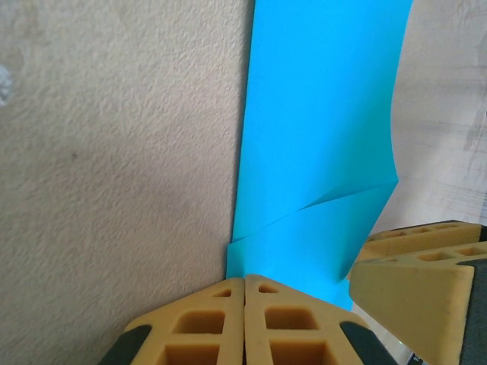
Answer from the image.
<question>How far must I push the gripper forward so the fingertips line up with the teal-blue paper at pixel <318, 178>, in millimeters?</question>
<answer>29 millimeters.</answer>
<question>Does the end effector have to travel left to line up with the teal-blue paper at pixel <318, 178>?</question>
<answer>No.</answer>
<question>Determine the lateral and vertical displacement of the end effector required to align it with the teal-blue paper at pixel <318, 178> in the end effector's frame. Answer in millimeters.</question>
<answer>Right 28 millimeters; up 25 millimeters.</answer>
